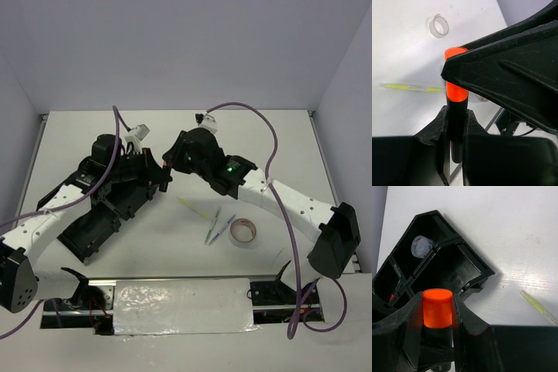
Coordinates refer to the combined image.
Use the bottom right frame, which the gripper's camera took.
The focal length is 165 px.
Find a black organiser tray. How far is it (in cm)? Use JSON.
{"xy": [432, 214], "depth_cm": 43.5}
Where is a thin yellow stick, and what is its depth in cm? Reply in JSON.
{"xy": [539, 307], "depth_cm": 30.9}
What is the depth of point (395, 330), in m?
0.066
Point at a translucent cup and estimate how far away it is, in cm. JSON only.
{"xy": [420, 245], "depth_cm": 44.5}
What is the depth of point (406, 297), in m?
0.446
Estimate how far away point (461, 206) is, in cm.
43.5
